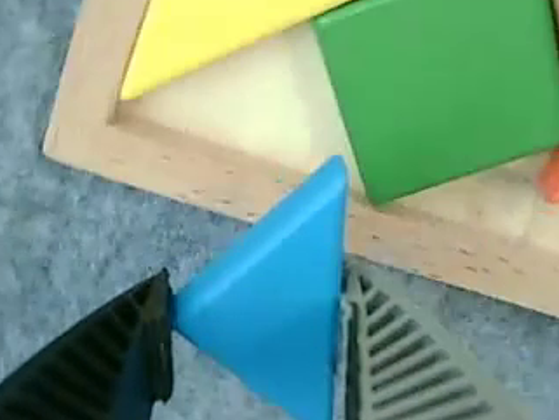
true distance the green square at (453, 61) to the light blue triangle at (277, 311): 4.8cm.
camera-to-spot at (289, 185) distance: 14.1cm.
camera depth of the spot at (359, 192): 14.5cm.
the light blue triangle at (277, 311) observed depth: 12.0cm.
depth at the spot at (18, 53): 13.2cm.
camera-to-green square at (453, 61) distance: 12.7cm.
Euclidean the spot at (18, 53)–the spot at (359, 49): 5.8cm.
